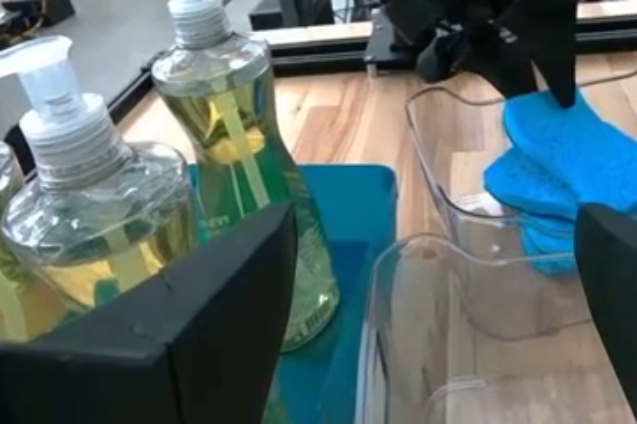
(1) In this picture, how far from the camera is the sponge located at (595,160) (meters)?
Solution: I'd estimate 0.389 meters.
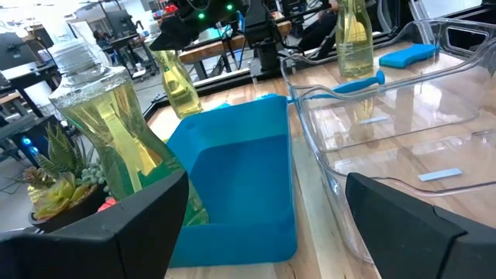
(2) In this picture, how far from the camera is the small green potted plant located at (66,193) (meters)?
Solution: I'd estimate 0.326 meters.
